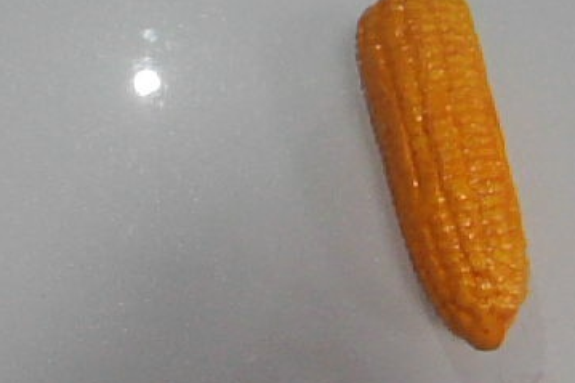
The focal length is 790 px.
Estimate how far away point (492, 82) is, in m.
0.32
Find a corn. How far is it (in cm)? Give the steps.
Pixel: (422, 61)
Endpoints: (388, 181), (504, 152)
Span in pixels = √((504 − 388)² + (181 − 152)²) = 120 px
Real span ≈ 4.1 cm
Depth = focal length × real span ÷ span in pixels = 790 × 4.1 ÷ 120 = 27.0 cm
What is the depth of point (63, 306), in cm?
30.8
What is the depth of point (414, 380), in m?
0.29
